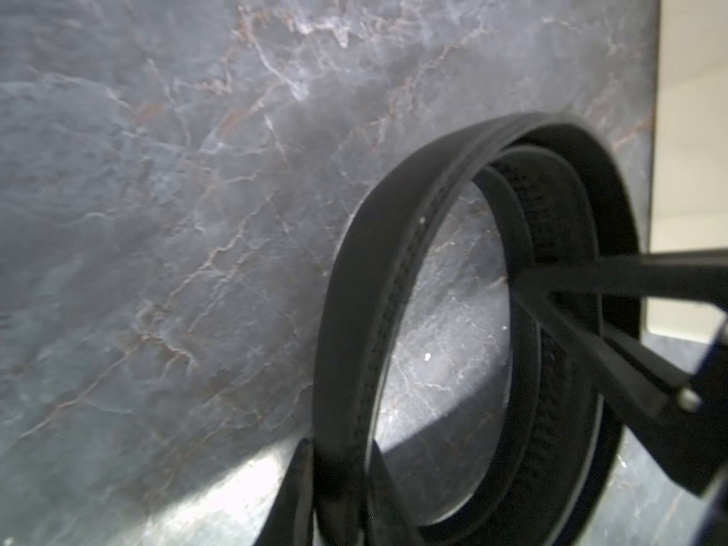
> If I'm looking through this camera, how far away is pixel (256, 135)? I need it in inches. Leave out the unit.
3.7
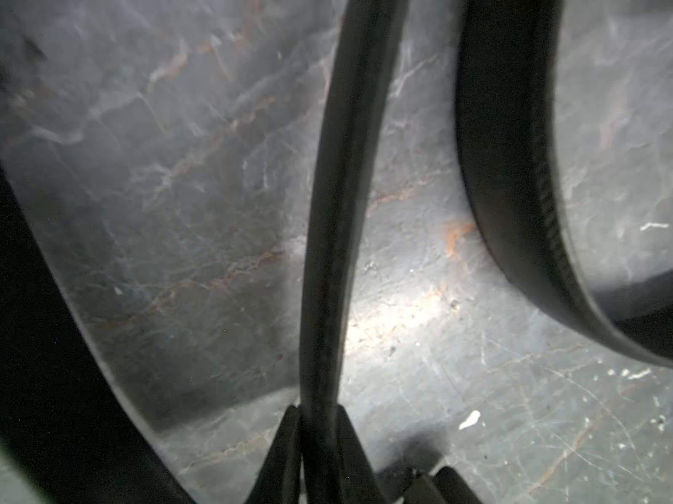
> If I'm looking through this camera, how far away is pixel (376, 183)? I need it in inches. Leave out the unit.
4.0
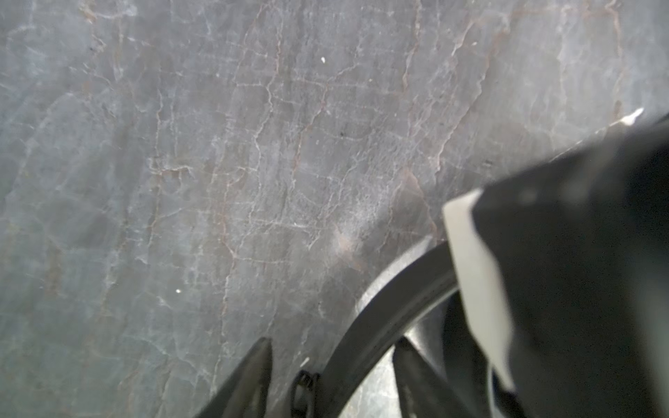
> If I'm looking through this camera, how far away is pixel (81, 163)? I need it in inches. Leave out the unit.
4.7
